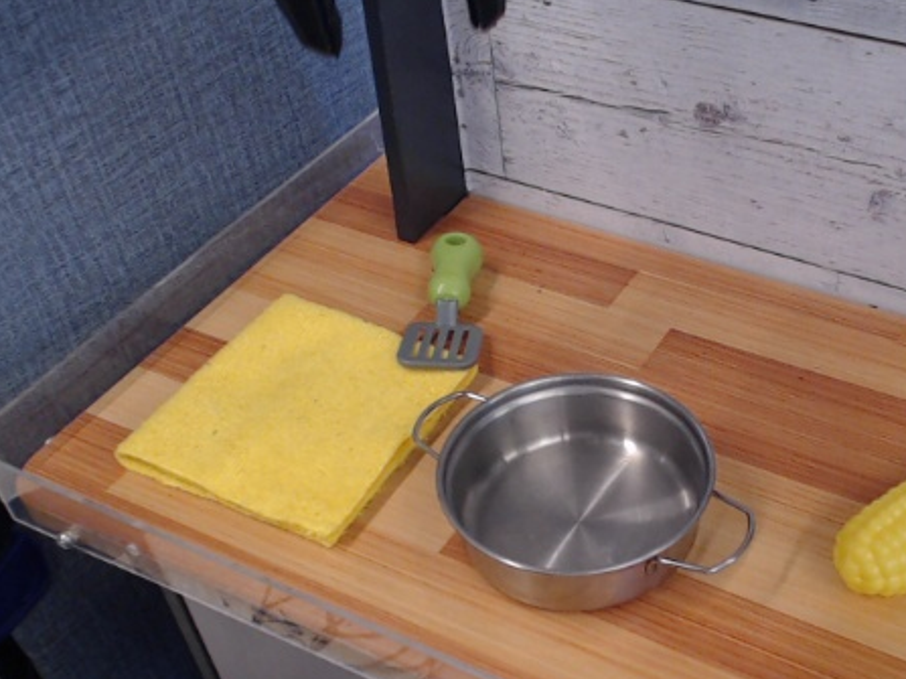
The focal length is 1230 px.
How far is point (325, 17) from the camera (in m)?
0.404
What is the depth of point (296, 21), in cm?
39.7
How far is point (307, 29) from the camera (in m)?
0.400
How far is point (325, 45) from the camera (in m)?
0.407
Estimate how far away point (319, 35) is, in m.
0.403
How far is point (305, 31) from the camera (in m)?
0.401
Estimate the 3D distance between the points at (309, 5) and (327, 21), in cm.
1.4
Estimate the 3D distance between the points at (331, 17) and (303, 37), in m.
0.017
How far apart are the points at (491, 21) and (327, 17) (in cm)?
5.4
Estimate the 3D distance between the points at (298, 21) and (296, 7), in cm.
0.5
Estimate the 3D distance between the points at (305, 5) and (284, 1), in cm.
0.6
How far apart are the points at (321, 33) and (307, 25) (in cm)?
0.5
